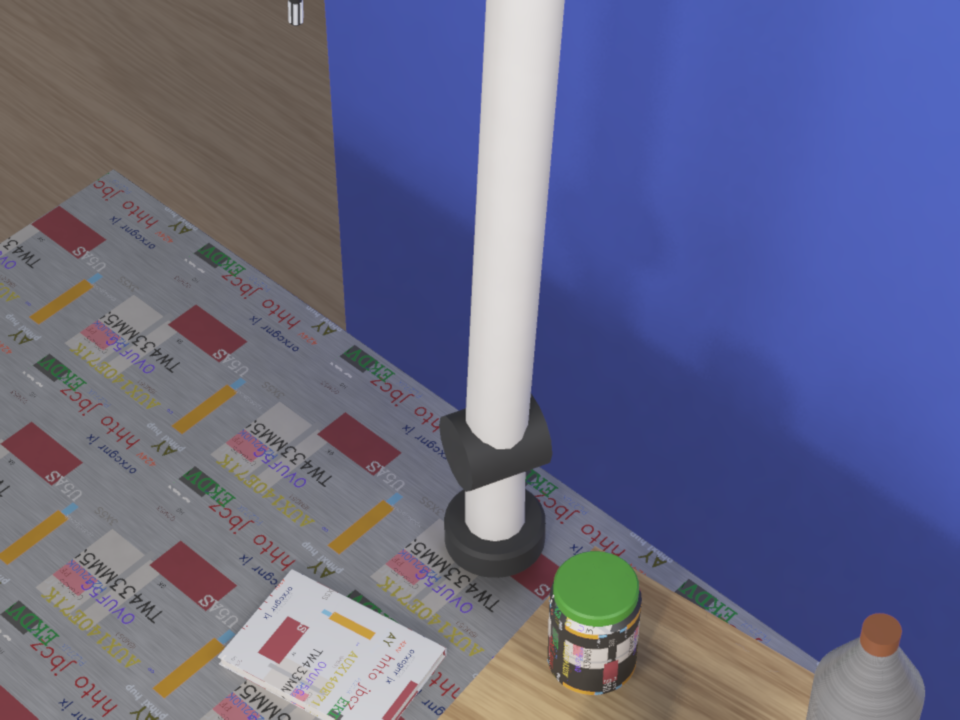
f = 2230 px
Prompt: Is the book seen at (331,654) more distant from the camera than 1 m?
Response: Yes

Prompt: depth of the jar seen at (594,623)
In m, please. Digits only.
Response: 1.96

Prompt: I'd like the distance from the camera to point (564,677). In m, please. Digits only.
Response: 2.03

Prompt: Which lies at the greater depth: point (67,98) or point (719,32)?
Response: point (67,98)

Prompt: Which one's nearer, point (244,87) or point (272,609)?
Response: point (272,609)

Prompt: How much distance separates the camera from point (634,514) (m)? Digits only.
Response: 2.84

